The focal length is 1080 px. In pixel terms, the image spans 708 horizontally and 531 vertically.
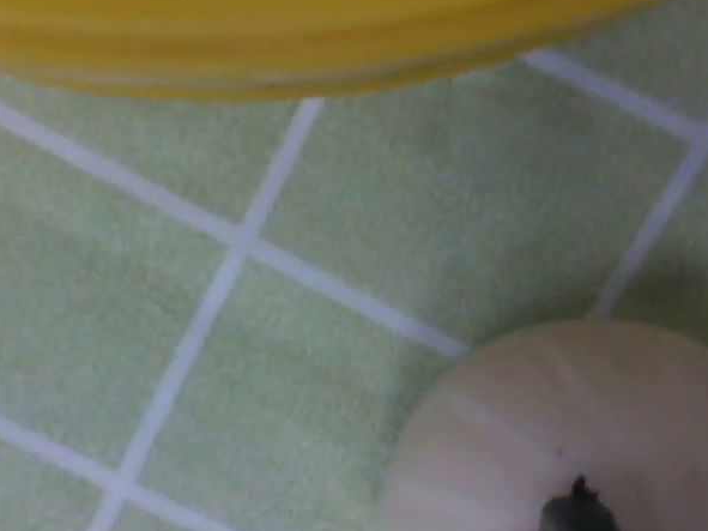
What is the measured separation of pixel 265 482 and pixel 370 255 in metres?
0.036

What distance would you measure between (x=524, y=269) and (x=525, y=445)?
3.1cm

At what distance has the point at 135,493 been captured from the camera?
0.507 feet

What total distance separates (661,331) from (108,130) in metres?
0.078

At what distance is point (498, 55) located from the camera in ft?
0.482

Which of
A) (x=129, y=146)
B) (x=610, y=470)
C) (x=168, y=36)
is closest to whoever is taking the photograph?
(x=168, y=36)

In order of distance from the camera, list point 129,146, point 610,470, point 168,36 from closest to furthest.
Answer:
point 168,36 → point 610,470 → point 129,146

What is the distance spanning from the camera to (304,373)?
15.3 cm

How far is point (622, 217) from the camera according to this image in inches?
6.00

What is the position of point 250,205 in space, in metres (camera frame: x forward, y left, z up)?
(0.151, 0.014, 0.008)

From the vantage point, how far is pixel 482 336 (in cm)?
15.4

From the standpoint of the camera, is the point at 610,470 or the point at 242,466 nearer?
the point at 610,470

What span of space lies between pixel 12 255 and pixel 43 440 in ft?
0.089

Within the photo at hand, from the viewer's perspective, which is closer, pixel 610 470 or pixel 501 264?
pixel 610 470

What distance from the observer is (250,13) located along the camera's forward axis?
0.086 metres

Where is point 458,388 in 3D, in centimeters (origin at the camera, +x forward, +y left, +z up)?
(13.8, -1.3, -1.6)

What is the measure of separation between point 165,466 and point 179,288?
0.026m

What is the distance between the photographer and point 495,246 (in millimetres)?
152

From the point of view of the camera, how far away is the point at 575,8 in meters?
0.091

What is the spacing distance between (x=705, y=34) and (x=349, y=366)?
0.065 metres

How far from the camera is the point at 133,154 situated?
0.149 meters

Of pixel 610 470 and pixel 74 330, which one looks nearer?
pixel 610 470

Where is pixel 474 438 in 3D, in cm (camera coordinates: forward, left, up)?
(13.3, -1.5, -2.1)
